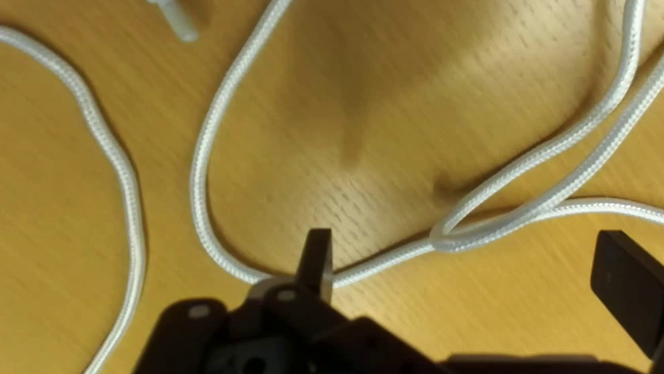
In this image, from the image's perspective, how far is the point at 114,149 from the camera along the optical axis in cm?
21.4

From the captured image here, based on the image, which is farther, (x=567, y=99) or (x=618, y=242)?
(x=567, y=99)

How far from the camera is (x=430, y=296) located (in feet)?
0.742

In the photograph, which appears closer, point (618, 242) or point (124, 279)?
point (618, 242)

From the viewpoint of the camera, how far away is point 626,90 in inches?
7.05

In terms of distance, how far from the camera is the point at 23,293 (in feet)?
0.818

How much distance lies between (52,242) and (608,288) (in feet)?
0.762

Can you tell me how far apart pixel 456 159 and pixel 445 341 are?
9.1 cm

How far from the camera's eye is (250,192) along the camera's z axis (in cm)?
21.8

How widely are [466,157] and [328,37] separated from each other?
0.245 ft

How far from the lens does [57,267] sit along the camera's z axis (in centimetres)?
24.2

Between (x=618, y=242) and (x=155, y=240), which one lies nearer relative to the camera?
(x=618, y=242)

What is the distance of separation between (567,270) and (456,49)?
0.365 ft

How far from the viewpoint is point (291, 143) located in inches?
8.23

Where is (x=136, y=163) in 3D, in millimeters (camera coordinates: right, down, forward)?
(-84, -10, 220)

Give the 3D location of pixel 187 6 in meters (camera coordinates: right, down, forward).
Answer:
(-0.056, -0.070, 0.196)

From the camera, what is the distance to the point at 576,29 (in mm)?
181

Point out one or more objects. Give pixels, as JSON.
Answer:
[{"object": "looped rope", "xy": [521, 217]}, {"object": "winding rope", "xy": [134, 224]}]
